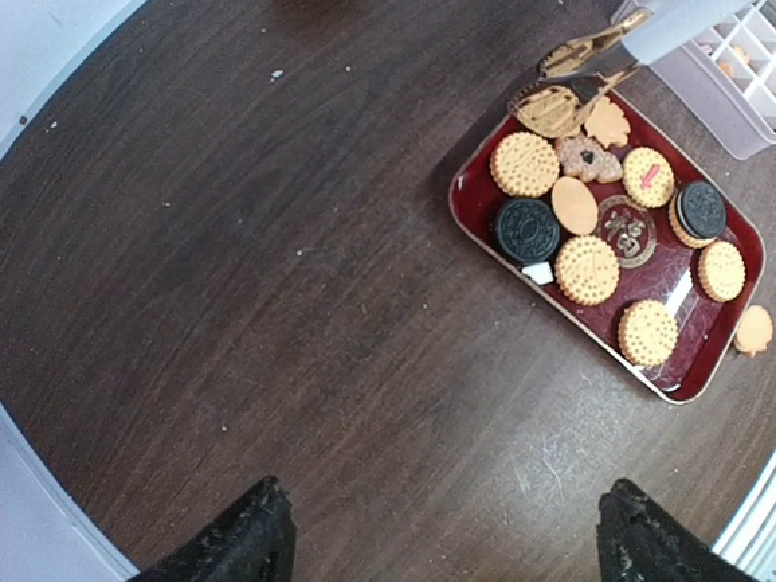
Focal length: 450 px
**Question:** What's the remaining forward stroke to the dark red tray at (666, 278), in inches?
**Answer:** Close to 8.9in.

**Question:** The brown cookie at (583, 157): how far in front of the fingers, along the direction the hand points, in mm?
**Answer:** Looks like 258mm.

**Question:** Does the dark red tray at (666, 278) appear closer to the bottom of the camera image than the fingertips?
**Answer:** No.

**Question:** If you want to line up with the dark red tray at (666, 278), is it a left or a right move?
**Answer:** My answer: right.

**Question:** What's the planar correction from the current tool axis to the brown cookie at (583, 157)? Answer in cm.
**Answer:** Move 10.1cm right and 3.4cm up.

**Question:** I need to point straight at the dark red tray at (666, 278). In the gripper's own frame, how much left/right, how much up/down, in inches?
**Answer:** Go 6.7in right and 1.9in down.

